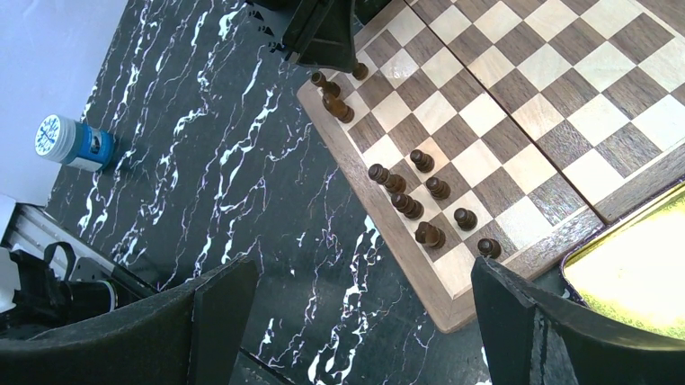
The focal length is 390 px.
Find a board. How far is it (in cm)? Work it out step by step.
Position in the image: (422, 103)
Edges: (372, 218), (503, 109)
Apparent span = √((503 − 372)² + (218 − 109)²) = 170 px
True span ≈ 14.2 cm
Depth = focal length × true span ÷ apparent span = 390 × 14.2 ÷ 170 = 32.6 cm
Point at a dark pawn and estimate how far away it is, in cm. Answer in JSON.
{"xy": [405, 204], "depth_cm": 30.2}
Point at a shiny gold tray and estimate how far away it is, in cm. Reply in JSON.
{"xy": [660, 273], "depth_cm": 26.8}
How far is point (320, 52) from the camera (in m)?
0.32
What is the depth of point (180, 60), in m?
0.55
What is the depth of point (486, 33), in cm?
33.3
